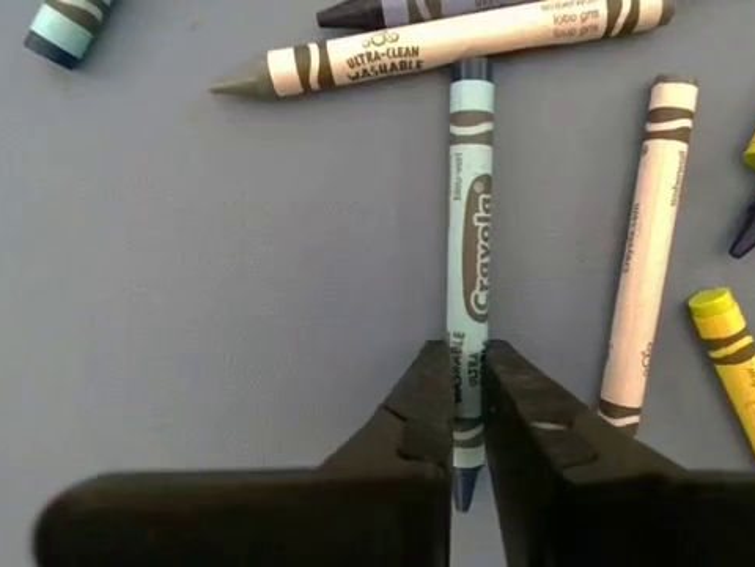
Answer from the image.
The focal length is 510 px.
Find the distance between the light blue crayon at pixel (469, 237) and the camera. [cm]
10.0 centimeters
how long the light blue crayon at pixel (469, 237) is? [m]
0.090 meters
